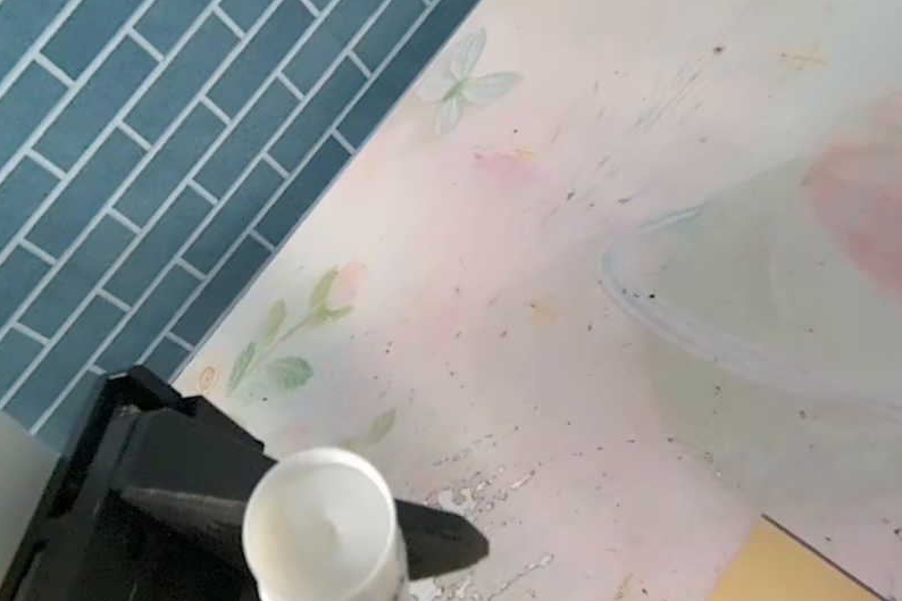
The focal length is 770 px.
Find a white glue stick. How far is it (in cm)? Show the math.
Pixel: (322, 531)
Opposite edges: (254, 575), (405, 561)
Size in the image = sqrt((405 - 254)**2 + (575 - 561)**2) = 152 px
True size ~ 2.3 cm
Distance from the camera = focal length * true size / size in the image = 770 * 2.3 / 152 = 11.7 cm
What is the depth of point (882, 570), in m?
0.323
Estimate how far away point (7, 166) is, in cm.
63.5
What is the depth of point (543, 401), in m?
0.464
